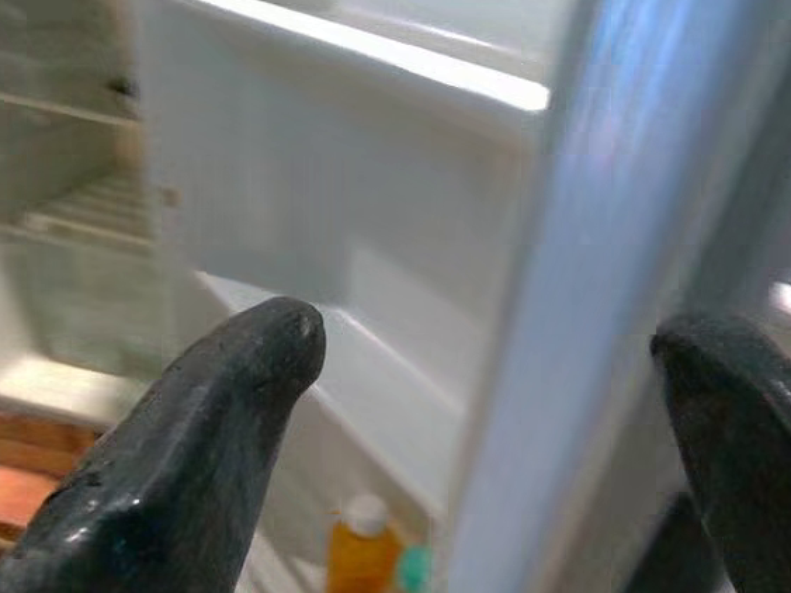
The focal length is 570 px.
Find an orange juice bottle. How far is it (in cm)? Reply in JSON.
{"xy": [364, 550], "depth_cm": 45.6}
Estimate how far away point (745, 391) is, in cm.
7.4
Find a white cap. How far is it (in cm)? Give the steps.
Pixel: (367, 512)
Edges: (365, 493), (365, 537)
Size in the image = 537 − 493 = 44 px
True size ≈ 3.5 cm
Distance = focal length × true size ÷ size in the image = 570 × 3.5 ÷ 44 = 45.3 cm
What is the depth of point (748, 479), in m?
0.074
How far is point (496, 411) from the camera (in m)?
0.233
